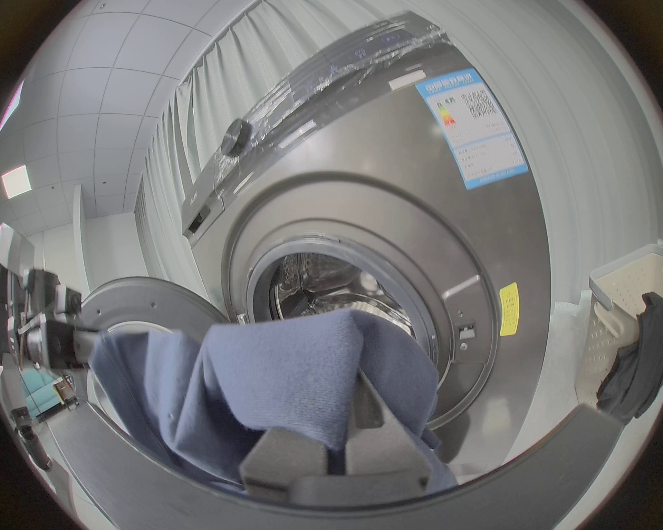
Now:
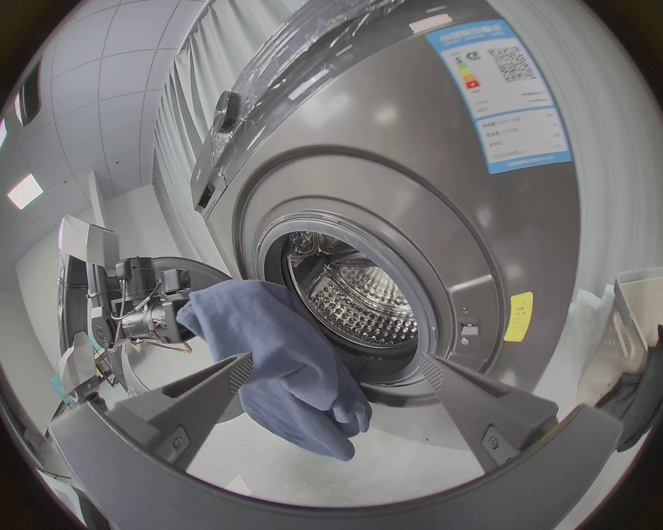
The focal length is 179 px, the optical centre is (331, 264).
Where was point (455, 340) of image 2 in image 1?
[455, 347]
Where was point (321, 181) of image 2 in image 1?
[322, 204]
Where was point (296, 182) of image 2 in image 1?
[298, 205]
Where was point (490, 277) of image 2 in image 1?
[478, 278]
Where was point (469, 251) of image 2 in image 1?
[457, 256]
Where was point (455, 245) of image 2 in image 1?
[445, 252]
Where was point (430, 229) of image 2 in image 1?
[421, 241]
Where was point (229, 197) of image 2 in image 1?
[225, 221]
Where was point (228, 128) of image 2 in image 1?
[235, 153]
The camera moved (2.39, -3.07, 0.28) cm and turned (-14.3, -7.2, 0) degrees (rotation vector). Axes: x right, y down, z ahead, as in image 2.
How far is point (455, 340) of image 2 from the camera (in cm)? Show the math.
Match in image 1: (455, 347)
Lens distortion: too large to triangulate
Depth ≈ 16.0 cm
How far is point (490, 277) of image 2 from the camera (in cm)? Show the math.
Match in image 1: (478, 278)
Lens distortion: too large to triangulate
Depth ≈ 11.5 cm
